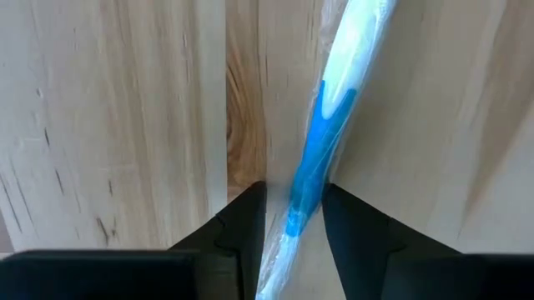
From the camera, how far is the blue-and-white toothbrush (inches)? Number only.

3.2

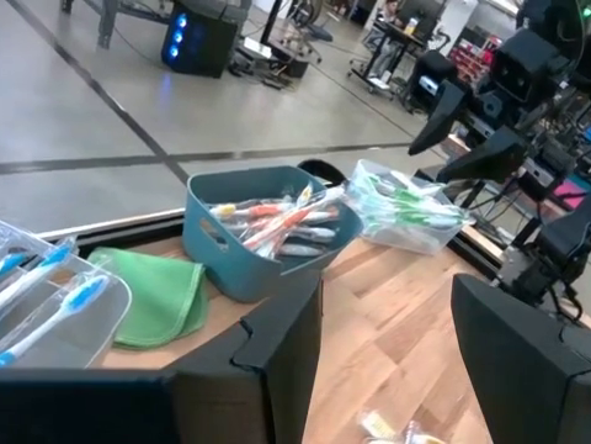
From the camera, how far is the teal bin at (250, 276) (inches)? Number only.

15.6

